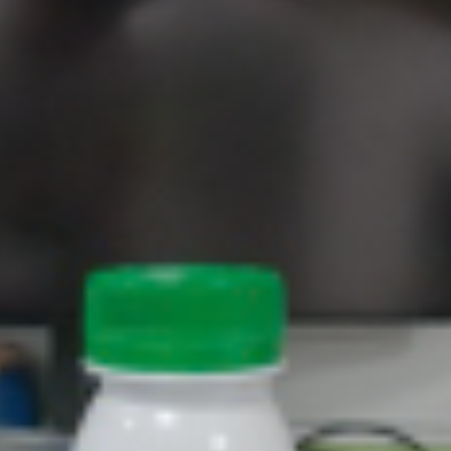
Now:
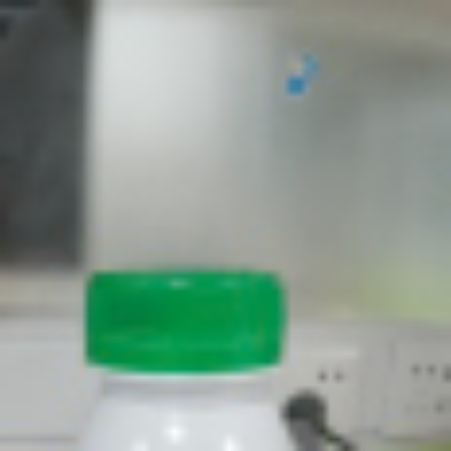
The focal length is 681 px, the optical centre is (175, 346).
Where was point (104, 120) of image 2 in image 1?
out of view
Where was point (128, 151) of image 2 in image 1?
out of view
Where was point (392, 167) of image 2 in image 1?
out of view
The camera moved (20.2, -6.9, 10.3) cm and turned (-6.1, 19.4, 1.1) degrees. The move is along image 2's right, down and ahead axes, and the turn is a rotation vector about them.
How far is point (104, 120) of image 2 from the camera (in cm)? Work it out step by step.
In image 1: out of view, so can't triangulate
Estimated depth ~ 51.5 cm
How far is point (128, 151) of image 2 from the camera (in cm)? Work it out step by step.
In image 1: out of view, so can't triangulate
Estimated depth ~ 52.5 cm
